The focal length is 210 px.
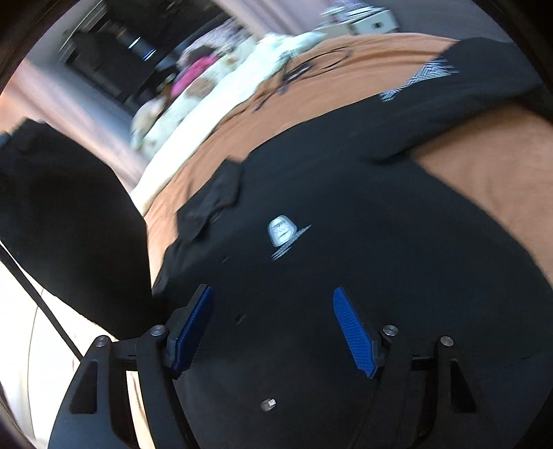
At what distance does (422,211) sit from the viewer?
0.525 ft

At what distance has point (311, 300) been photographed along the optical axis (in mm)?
179

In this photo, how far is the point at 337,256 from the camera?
0.192 metres

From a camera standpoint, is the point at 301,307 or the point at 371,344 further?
the point at 301,307

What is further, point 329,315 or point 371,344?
point 329,315

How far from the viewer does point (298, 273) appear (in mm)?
205

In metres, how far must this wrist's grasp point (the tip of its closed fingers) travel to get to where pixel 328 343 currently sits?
0.066

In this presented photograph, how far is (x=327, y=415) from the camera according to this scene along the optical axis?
0.362 ft

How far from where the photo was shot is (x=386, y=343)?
0.067m

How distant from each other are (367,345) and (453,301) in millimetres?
104

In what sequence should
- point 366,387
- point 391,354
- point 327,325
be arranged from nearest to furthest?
point 391,354, point 366,387, point 327,325

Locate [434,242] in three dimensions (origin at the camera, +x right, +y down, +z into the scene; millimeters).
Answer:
(135, 8, 144)

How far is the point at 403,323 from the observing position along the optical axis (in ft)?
0.410

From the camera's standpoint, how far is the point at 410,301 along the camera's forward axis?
0.132 m

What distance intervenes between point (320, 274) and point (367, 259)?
0.045 meters

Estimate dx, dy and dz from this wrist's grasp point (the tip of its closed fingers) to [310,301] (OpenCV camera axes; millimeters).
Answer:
(31, 22, 50)

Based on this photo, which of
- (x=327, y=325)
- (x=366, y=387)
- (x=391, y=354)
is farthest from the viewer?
(x=327, y=325)

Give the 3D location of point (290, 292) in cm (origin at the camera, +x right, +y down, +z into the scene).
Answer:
(1.6, 5.5, 19.6)

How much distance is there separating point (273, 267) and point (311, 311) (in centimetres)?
6.8

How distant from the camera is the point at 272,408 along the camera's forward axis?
13.3 cm

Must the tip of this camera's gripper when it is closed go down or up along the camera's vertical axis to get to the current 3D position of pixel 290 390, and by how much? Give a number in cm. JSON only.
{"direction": "down", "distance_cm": 8.8}

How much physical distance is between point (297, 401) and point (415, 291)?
12.5 centimetres

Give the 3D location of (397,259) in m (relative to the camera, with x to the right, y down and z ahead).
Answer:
(0.103, 0.021, 0.158)

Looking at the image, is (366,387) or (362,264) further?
(362,264)

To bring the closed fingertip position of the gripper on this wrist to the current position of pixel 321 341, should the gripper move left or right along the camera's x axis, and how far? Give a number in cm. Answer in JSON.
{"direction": "right", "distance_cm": 3.7}

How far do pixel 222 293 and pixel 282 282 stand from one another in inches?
3.08

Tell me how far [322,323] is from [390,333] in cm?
9.6
